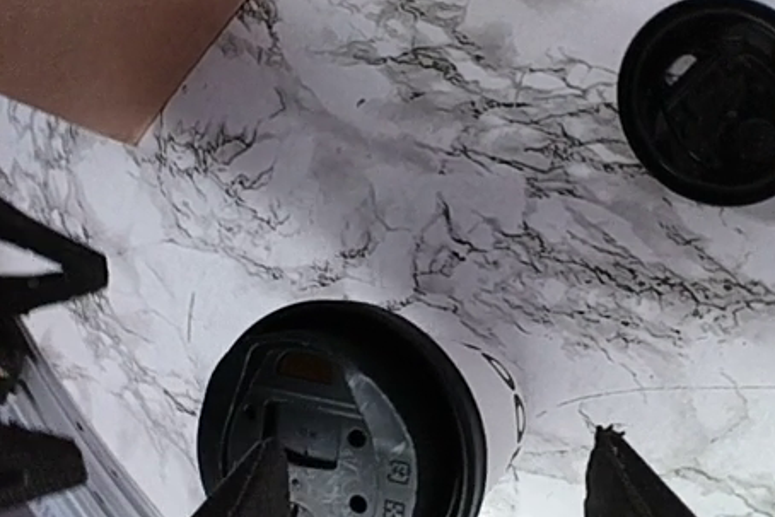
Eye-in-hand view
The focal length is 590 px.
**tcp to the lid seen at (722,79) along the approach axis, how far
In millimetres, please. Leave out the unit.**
162

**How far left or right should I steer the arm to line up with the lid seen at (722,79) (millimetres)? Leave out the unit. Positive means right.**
+126

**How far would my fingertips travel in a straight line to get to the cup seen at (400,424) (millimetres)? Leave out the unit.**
32

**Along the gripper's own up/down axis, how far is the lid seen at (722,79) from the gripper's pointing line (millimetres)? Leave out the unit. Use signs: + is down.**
-23

